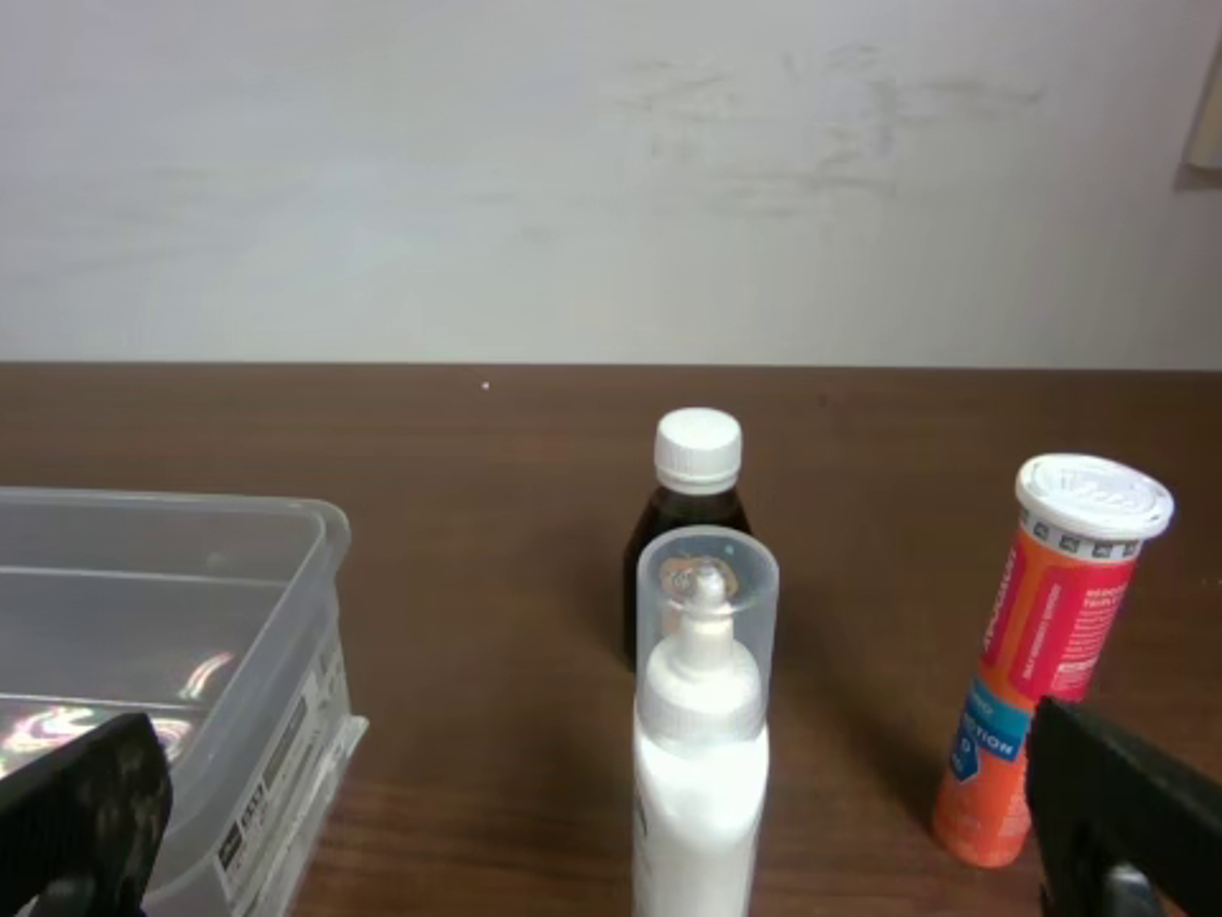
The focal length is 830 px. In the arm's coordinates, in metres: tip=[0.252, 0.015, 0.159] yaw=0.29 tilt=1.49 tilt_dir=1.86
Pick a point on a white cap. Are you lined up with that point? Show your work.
White cap: at (698, 434)
Where the gripper would land if lowered vertically: below the image
Offset right in the image ~ 0.045 m
Offset up in the image ~ 0.191 m
Image right, in the arm's axes = (cos(yaw), sin(yaw)) = (cos(0.29), sin(0.29)) = (0.958, 0.286)
Image up, in the arm's axes = (-sin(yaw), cos(yaw)) = (-0.286, 0.958)
Move = offset right * image right + offset up * image up = 0.045 * (0.958, 0.286) + 0.191 * (-0.286, 0.958) = (-0.012, 0.196) m
Goal = tip + move = (0.252, 0.015) + (-0.012, 0.196) = (0.240, 0.211) m
Length of the move = sqrt((-0.012)**2 + 0.196**2) = 0.196 m
Lined up (within 0.02 m)? 0.196 >= 0.02, so no
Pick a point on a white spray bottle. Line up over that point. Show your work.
White spray bottle: at (703, 673)
Where the gripper would land if lowered vertically: below the image
Offset right in the image ~ 0.029 m
Offset up in the image ~ 0.065 m
Image right, in the arm's axes = (cos(yaw), sin(yaw)) = (cos(0.29), sin(0.29)) = (0.958, 0.286)
Image up, in the arm's axes = (-sin(yaw), cos(yaw)) = (-0.286, 0.958)
Move = offset right * image right + offset up * image up = 0.029 * (0.958, 0.286) + 0.065 * (-0.286, 0.958) = (0.009, 0.071) m
Goal = tip + move = (0.252, 0.015) + (0.009, 0.071) = (0.261, 0.086) m
Length of the move = sqrt(0.009**2 + 0.071**2) = 0.072 m
Lined up before moving (within 0.02 m)? 0.072 >= 0.02, so no
